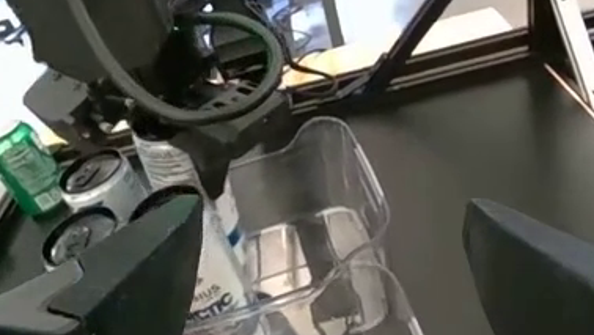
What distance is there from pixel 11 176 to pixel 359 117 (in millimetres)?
440

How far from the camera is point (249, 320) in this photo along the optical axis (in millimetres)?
388

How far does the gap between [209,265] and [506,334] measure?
286 mm

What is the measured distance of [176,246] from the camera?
3.45 inches

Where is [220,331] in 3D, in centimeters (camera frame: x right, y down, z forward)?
(-5.8, 12.3, 39.1)

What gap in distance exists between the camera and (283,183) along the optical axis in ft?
1.805

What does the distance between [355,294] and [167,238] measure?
31.6 cm

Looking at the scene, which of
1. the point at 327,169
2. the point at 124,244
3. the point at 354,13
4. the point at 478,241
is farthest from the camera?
the point at 354,13

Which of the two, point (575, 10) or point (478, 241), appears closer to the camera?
point (478, 241)

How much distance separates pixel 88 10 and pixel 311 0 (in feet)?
9.359

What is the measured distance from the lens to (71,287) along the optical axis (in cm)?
6.6

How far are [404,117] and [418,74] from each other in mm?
77

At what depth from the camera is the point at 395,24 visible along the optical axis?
2700 millimetres

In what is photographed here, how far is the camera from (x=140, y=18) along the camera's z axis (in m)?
0.222

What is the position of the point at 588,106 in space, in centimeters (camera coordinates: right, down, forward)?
(32.3, -6.8, 56.1)

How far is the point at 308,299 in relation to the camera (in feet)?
1.239

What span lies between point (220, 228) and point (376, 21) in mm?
2598

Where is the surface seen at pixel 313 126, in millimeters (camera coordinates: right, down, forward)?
(16, -41, 500)

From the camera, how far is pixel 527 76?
633 millimetres

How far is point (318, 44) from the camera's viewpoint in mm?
2463

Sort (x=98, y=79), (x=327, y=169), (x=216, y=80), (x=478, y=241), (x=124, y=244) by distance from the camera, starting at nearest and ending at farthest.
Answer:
(x=124, y=244) < (x=478, y=241) < (x=98, y=79) < (x=216, y=80) < (x=327, y=169)

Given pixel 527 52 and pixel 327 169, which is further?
pixel 527 52

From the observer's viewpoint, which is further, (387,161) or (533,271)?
(387,161)
